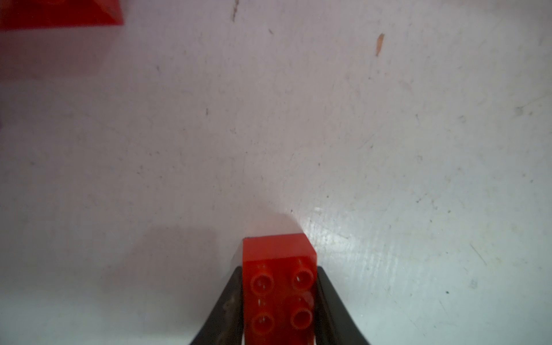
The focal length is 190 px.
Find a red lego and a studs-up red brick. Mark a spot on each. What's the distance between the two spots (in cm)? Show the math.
Red lego: at (279, 258), depth ≈ 7.8 cm
Studs-up red brick: at (106, 12), depth ≈ 6.9 cm
Offset in the image plane ≈ 10.6 cm
Depth offset = 7.8 - 6.9 = 0.9 cm
Total distance = sqrt(offset in the image plane^2 + depth offset^2) = sqrt(10.6^2 + 0.9^2) = 10.6 cm
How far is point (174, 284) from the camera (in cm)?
9.3
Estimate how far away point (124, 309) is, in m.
0.09
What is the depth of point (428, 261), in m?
0.11
